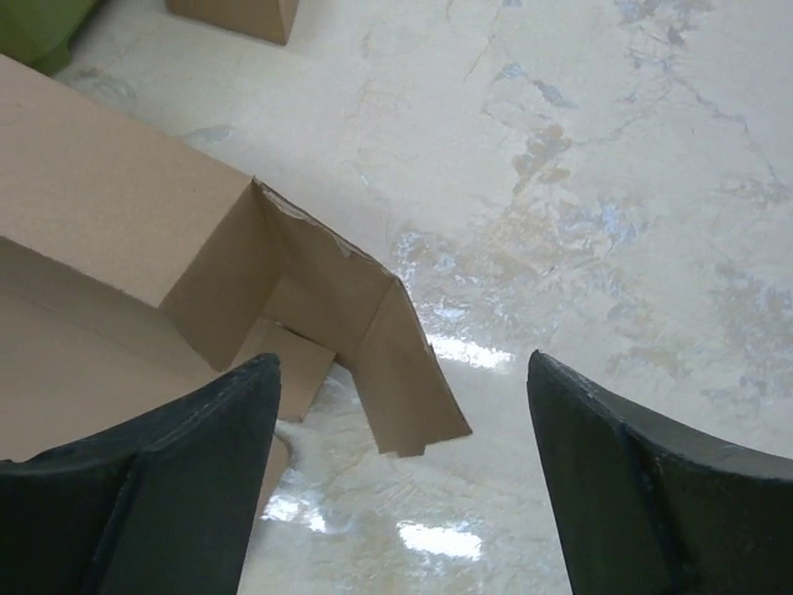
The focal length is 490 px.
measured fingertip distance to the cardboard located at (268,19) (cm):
32.1
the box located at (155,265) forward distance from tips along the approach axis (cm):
2.9
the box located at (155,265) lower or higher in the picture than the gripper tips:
higher
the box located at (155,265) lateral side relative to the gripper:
left
